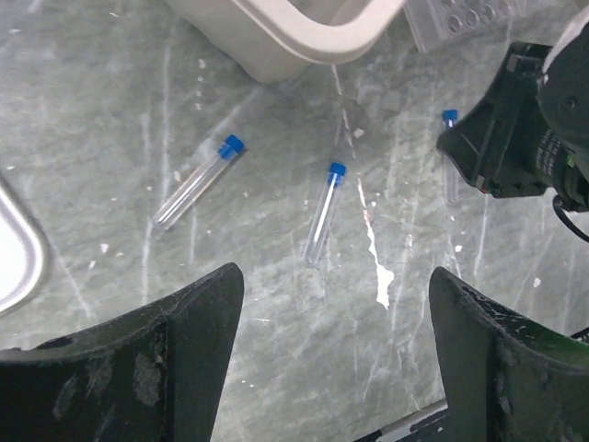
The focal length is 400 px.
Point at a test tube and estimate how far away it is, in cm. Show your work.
Position in the image: (213, 168)
Endpoints: (155, 226), (240, 139)
Span in pixels = √((240 - 155)² + (226 - 139)²) = 122 px
Real span ≈ 8.5 cm
Depth = focal length · real span / span in pixels = 400 · 8.5 / 122 = 27.9 cm
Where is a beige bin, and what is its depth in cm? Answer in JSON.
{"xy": [280, 36], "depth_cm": 16.5}
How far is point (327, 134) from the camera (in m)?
0.32
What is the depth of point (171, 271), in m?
0.28
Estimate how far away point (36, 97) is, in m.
0.25
